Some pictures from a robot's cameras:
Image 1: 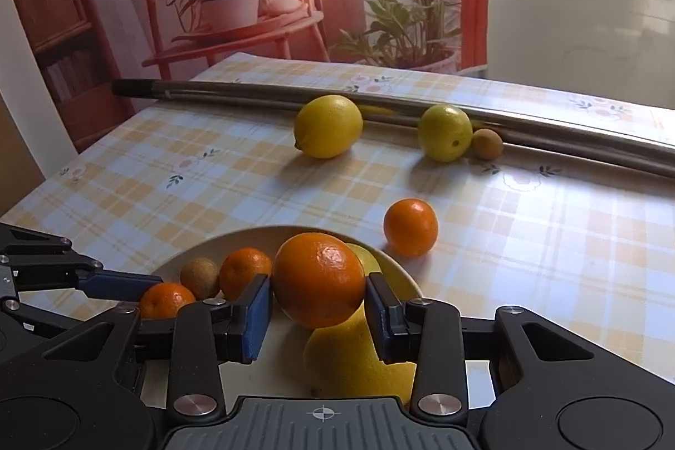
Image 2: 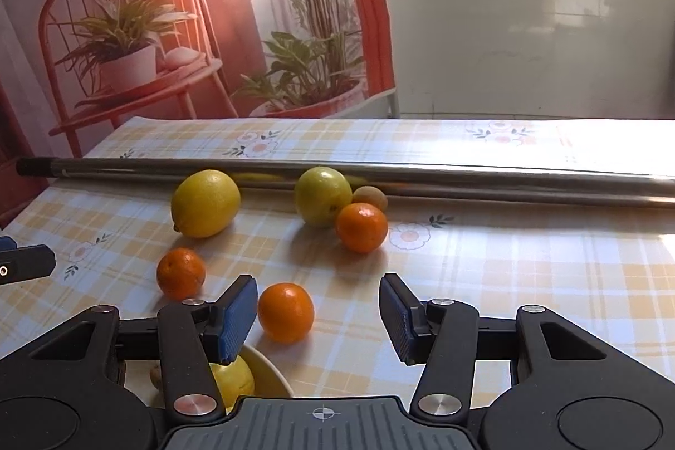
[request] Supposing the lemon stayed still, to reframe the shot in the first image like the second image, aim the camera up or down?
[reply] up
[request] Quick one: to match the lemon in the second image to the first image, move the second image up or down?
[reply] up
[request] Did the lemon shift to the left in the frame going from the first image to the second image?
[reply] yes
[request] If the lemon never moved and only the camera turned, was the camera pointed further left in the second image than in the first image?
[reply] no
